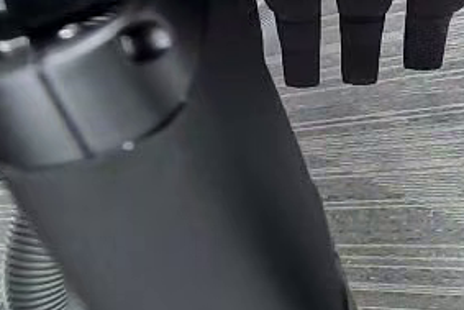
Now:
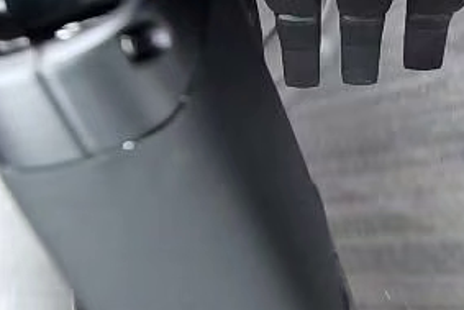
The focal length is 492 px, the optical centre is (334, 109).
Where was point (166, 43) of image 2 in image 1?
on the gripper
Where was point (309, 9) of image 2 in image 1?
on the gripper
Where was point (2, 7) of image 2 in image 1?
on the gripper
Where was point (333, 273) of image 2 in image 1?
on the gripper
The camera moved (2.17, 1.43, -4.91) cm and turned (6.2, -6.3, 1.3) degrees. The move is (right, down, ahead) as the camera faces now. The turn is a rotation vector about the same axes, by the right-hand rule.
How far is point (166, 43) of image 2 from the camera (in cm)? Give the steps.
Match in image 1: it moves with the camera, so can't triangulate
Estimated depth ≈ 5.0 cm
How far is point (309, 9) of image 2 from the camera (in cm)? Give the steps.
Match in image 1: it moves with the camera, so can't triangulate
Estimated depth ≈ 12.2 cm
